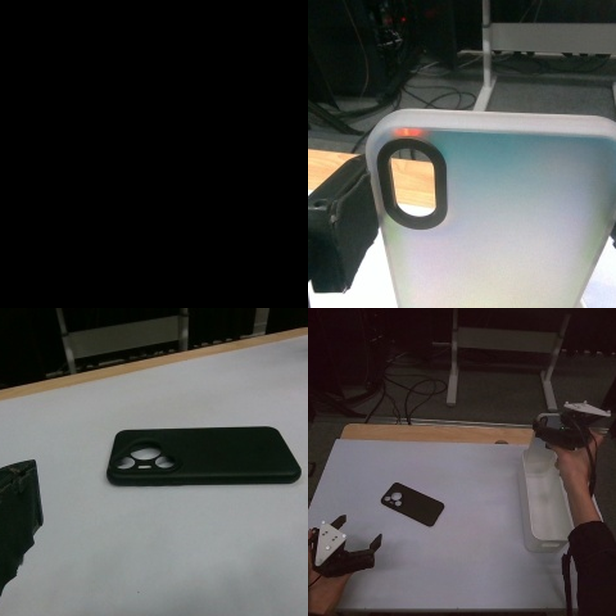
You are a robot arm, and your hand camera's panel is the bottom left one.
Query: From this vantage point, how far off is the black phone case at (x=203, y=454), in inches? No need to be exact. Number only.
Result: 10
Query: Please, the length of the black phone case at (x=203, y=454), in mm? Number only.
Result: 161
